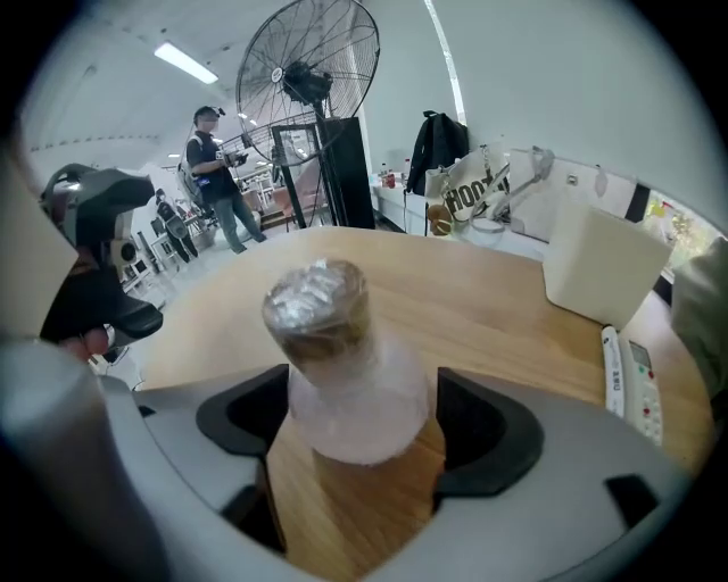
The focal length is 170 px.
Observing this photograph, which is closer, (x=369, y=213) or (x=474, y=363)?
(x=474, y=363)

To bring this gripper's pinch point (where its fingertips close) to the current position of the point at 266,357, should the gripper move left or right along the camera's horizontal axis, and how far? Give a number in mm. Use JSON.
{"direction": "left", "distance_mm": 83}

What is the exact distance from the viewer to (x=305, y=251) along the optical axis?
0.32m

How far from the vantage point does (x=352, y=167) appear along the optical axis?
1494mm

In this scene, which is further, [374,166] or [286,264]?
[374,166]

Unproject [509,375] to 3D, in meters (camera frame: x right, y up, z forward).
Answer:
(0.107, -0.067, 0.095)

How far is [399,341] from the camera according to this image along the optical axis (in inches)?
5.41

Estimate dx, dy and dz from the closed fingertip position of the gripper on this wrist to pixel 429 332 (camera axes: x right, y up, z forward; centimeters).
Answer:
(6.4, 1.2, 3.4)

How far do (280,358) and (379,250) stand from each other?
21.0cm

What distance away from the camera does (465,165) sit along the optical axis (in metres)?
0.52

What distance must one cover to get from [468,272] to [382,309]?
12.3 centimetres

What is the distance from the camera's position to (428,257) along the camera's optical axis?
23.8 centimetres

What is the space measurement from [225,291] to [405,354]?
1.023ft

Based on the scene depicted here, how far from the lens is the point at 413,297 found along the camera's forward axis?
0.18 meters

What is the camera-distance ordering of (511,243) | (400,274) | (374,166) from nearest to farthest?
(400,274) → (511,243) → (374,166)

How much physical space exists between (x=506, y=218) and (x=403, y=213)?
975 millimetres

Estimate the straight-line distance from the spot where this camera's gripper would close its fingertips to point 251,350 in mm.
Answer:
113

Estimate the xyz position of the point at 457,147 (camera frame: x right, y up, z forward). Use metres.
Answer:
(0.492, 0.722, 0.685)

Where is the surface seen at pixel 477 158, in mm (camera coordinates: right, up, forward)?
(433, 484, 494)

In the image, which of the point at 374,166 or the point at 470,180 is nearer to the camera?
the point at 470,180

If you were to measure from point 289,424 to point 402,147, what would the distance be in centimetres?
188.9

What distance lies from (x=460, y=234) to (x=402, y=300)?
1.984ft

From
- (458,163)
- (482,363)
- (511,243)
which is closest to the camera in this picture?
(482,363)

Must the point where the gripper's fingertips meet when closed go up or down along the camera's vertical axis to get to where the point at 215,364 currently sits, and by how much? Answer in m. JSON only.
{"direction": "down", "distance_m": 0.031}

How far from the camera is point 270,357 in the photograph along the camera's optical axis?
0.460 feet

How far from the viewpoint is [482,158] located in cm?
48.5

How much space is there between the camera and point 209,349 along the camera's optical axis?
15.5 centimetres
